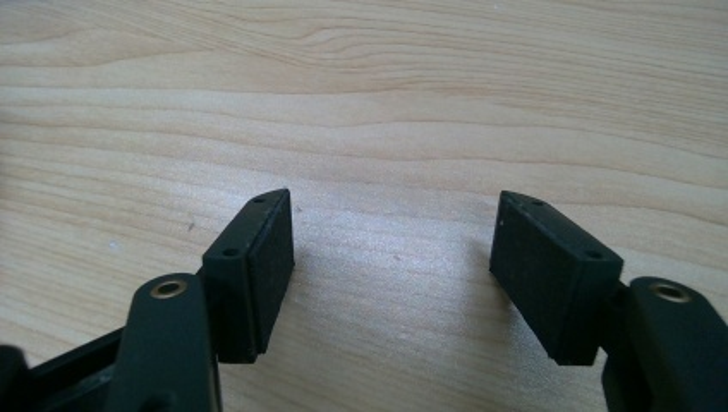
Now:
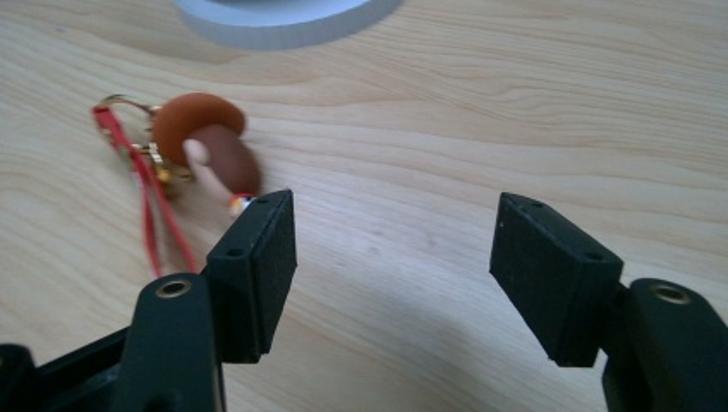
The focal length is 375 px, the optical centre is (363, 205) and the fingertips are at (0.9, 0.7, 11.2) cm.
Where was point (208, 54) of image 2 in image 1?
out of view
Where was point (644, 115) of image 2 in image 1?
[465, 50]
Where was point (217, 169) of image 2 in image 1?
out of view
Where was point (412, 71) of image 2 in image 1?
[204, 17]
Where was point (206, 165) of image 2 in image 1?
out of view
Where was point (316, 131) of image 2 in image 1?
[65, 98]
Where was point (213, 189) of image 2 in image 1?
out of view
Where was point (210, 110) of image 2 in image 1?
out of view
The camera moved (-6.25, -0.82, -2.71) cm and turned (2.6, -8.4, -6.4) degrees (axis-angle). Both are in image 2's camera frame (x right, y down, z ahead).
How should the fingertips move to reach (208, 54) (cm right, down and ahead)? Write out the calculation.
Same point in image 1: out of view, so can't triangulate
Estimated depth ≈ 22.2 cm
Right of the camera ≈ -9.2 cm
Down from the camera ≈ -9.1 cm
Offset = (right, down, depth) - fingertips = (-9.2, -9.1, 22.2) - (0.9, 0.7, 11.2) = (-10.1, -9.8, 11.0) cm
If I closed now, would that point be between the fingertips? no
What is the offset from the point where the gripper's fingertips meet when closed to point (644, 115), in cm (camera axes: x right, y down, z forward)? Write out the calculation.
Same point in image 1: (465, 50)
Lens distortion: small
Without the rotation = (465, 50) rotated by (-2.6, 8.4, 6.4) degrees = (541, 77)
Disparity in x = 541 - 644 = -103 px
Pixels from centre = 541 - 363 = 178 px
Depth = (focal length * move right - pixels from centre * move ahead) / disparity = (375 * (-6.25) - 178 * (-2.71)) / (-103) = (-2343.75 - (-482.38)) / (-103) = -1861.37 / (-103) = 18.1 cm
Right of the camera ≈ 13.8 cm
Down from the camera ≈ -4.4 cm
Offset = (right, down, depth) - fingertips = (13.8, -4.4, 18.1) - (0.9, 0.7, 11.2) = (12.9, -5.1, 6.9) cm
If I closed now, would that point be between the fingertips? no
